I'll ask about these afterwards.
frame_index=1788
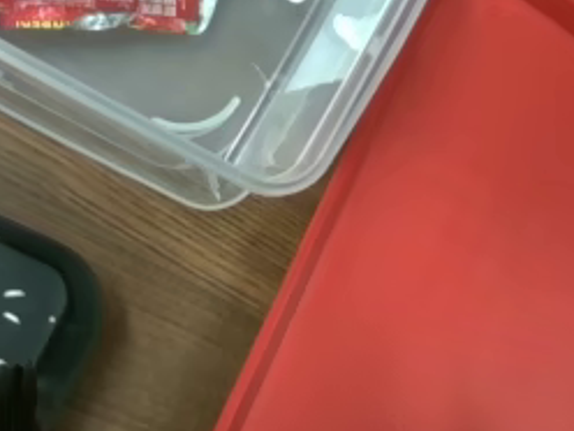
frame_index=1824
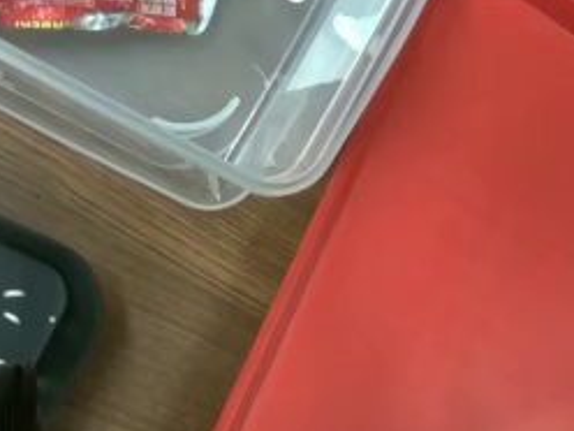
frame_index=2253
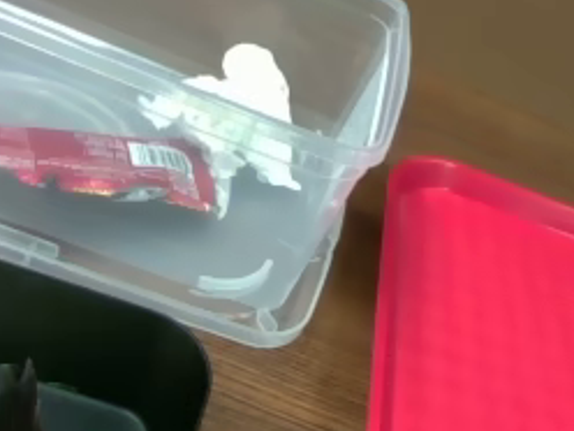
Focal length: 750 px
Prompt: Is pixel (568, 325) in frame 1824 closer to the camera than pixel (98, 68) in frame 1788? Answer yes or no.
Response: no

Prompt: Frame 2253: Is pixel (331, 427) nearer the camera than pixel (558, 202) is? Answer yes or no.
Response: yes

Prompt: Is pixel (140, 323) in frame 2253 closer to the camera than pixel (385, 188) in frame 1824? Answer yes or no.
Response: yes

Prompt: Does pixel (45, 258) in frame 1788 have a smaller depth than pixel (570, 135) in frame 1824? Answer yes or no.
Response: yes

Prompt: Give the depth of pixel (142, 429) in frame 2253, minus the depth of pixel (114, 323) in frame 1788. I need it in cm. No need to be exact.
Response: -4 centimeters

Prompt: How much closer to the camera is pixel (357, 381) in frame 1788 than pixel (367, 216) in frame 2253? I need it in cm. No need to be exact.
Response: 7 centimeters

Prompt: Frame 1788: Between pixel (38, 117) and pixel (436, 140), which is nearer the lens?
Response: pixel (38, 117)

